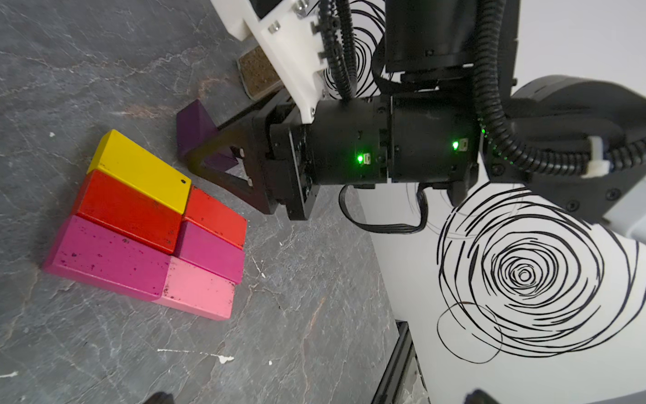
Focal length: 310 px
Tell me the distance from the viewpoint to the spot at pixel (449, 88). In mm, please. 195 millimeters
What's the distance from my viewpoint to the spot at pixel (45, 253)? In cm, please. 16.0 centimeters
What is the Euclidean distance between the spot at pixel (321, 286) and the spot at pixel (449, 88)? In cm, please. 27.0 centimeters
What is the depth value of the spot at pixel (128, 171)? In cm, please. 19.9 centimeters
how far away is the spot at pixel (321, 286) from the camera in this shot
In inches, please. 15.4 inches
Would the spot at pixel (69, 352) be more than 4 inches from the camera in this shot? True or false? true
